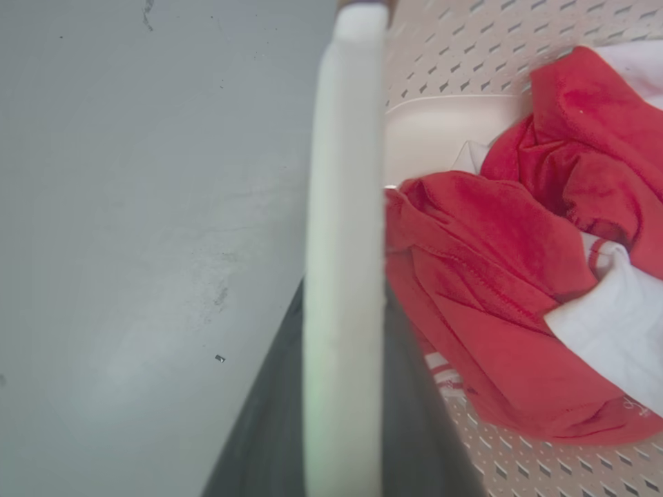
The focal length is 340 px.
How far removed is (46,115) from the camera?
1.075 feet

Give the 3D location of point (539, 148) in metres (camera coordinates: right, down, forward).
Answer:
(0.125, -0.061, 0.192)

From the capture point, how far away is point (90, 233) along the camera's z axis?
0.314 meters

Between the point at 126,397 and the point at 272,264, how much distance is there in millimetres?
195

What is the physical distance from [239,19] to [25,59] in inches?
8.16

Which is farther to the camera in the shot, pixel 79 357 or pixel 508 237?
pixel 79 357

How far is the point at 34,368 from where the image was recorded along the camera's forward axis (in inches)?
13.30

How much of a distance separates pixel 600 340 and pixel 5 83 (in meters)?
0.518

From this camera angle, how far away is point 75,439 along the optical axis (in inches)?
13.21

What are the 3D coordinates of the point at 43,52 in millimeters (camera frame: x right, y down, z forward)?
(-272, -185, 318)

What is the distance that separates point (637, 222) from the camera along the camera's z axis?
0.167 metres

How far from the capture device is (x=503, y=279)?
0.175m

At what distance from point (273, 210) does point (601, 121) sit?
25.8 centimetres

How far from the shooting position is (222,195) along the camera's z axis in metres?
0.311

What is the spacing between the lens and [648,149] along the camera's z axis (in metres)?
0.172

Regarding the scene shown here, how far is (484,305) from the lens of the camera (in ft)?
0.592

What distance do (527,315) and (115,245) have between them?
32.6cm

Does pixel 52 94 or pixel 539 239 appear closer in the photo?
pixel 539 239

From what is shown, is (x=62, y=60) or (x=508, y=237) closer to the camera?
(x=508, y=237)

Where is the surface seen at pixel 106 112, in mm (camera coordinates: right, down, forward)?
(-214, -130, 328)

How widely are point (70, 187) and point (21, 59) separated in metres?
0.129
